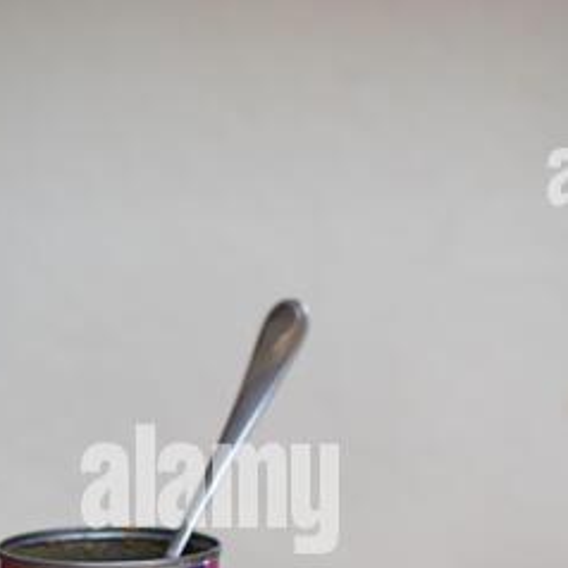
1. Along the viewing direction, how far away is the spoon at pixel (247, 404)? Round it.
approx. 93 cm
